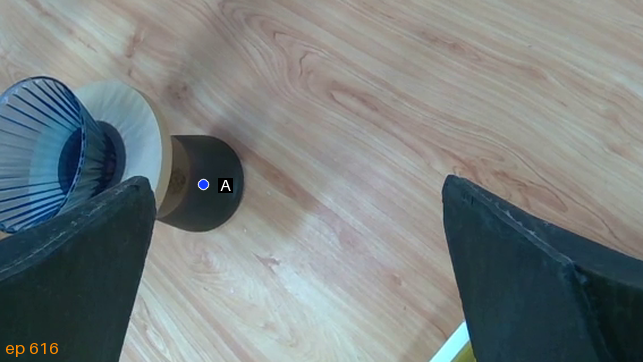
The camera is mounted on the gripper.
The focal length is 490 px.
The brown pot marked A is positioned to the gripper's left.
